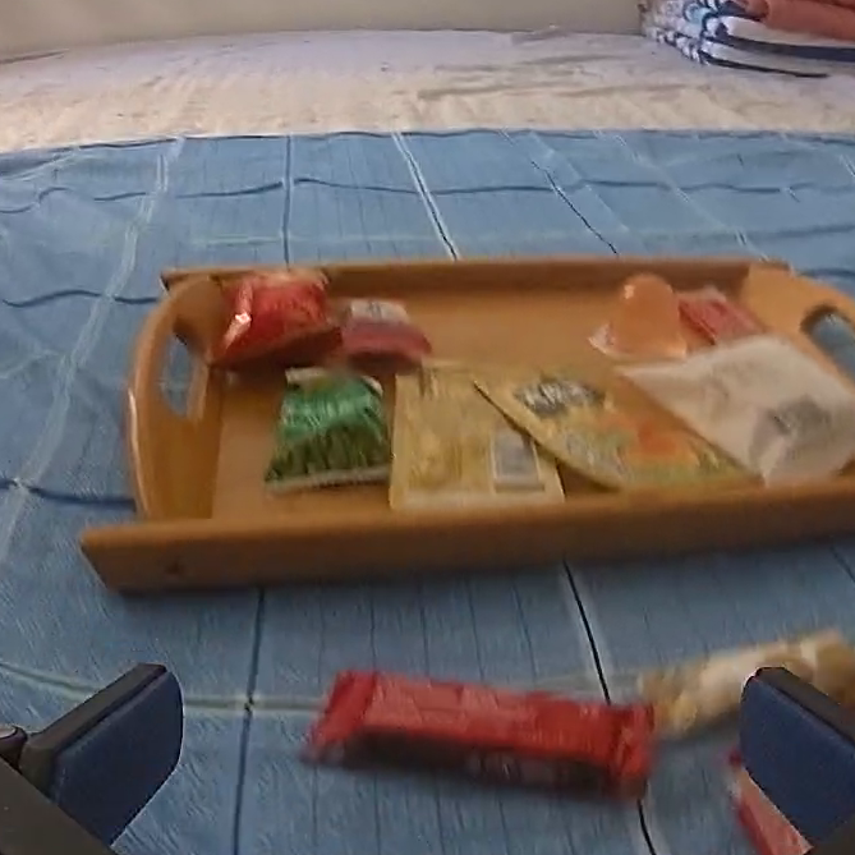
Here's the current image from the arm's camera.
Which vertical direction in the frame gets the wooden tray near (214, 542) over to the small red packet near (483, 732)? Down
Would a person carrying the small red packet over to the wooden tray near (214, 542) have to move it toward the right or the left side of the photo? Left
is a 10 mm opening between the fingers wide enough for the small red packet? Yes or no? No
